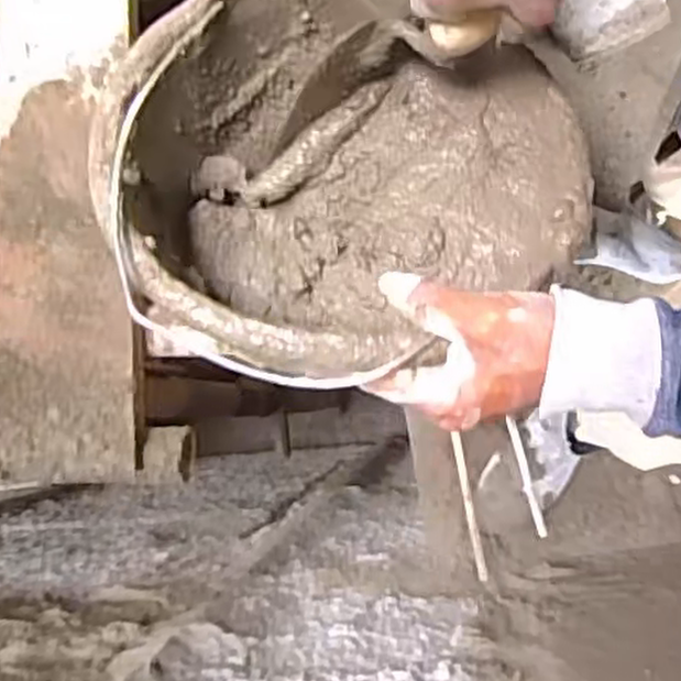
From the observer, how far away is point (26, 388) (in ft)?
3.611

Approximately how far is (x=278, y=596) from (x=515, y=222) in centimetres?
79.9

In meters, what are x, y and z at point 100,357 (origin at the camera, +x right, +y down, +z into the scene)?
(-0.297, 0.010, 1.124)

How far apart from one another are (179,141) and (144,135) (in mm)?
26

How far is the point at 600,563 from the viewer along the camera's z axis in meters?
1.082

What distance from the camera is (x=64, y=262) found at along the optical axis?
1127mm

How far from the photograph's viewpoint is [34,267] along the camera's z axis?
1.117 metres

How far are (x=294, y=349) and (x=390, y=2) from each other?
24.5 cm

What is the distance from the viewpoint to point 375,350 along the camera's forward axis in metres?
0.401

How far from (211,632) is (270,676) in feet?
0.426

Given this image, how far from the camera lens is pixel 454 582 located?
44.61 inches

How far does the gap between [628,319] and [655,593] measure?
2.168ft

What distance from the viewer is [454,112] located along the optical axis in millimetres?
517

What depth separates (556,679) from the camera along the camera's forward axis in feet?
2.364

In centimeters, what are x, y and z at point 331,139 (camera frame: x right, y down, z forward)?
(-0.5, -13.2, 53.0)

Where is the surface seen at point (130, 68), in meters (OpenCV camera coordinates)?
(-0.112, -0.148, 0.446)

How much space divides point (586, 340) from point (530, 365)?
29 millimetres

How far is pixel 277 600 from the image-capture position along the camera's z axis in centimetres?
115.3
